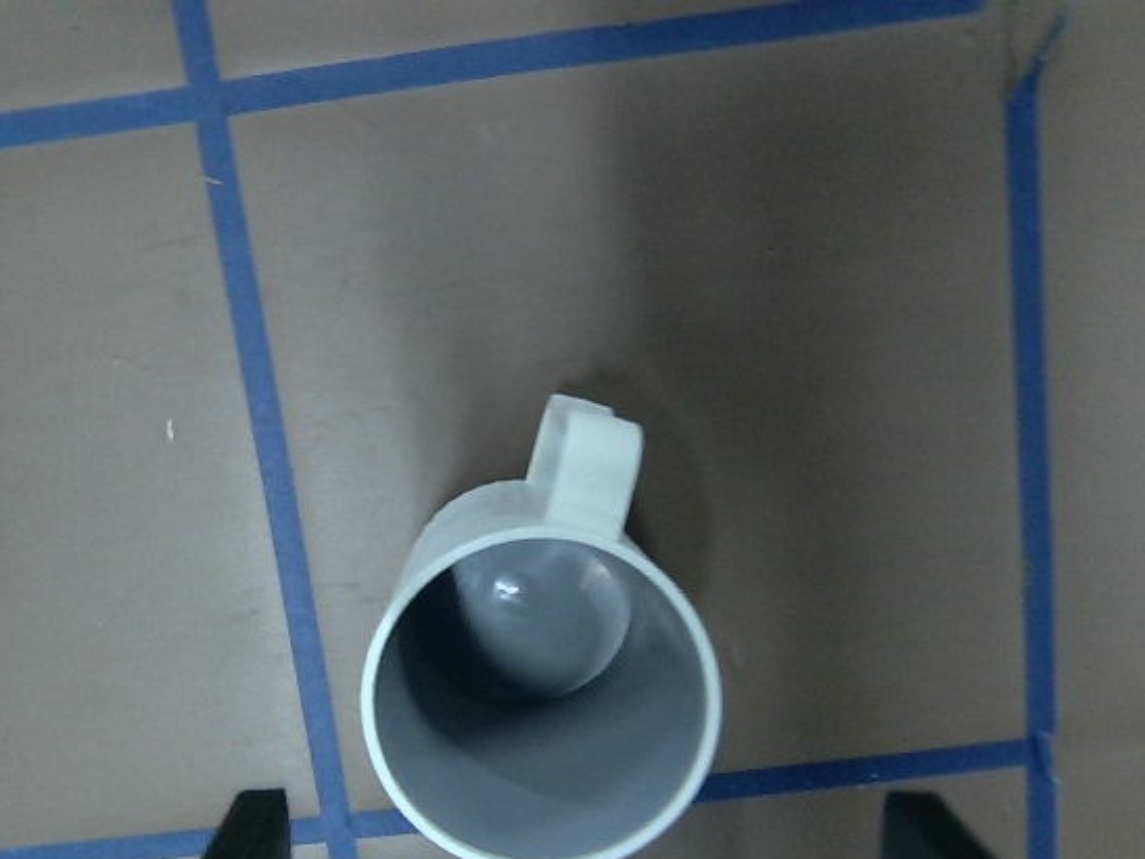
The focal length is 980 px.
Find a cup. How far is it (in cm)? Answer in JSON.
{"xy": [542, 713], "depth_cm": 31.4}
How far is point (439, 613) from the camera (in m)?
0.316
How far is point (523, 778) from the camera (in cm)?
27.4
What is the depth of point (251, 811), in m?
0.129
